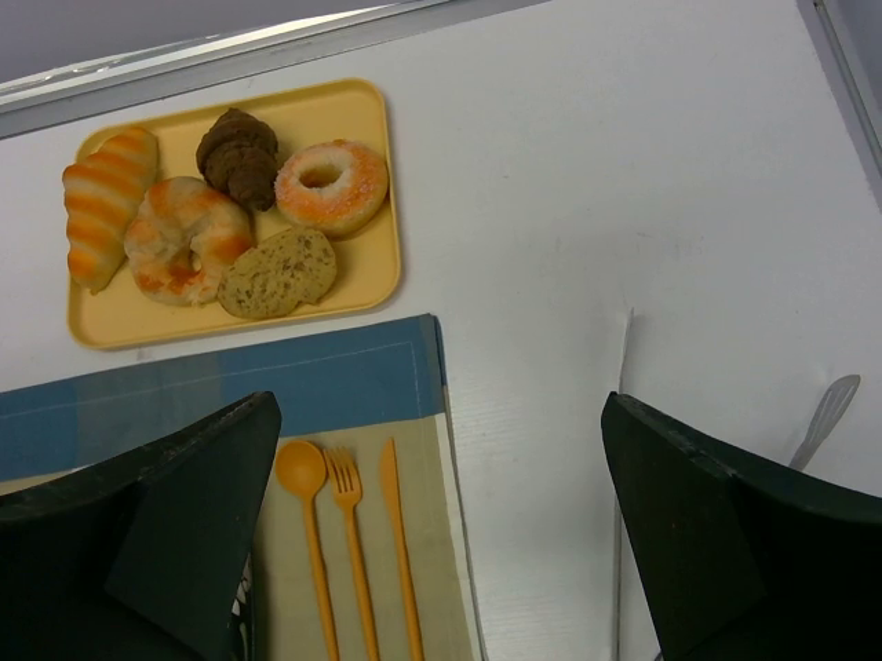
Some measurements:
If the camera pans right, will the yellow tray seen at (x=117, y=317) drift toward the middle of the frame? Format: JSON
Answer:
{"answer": "no"}
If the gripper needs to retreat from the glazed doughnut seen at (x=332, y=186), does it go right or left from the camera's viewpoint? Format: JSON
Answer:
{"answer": "right"}
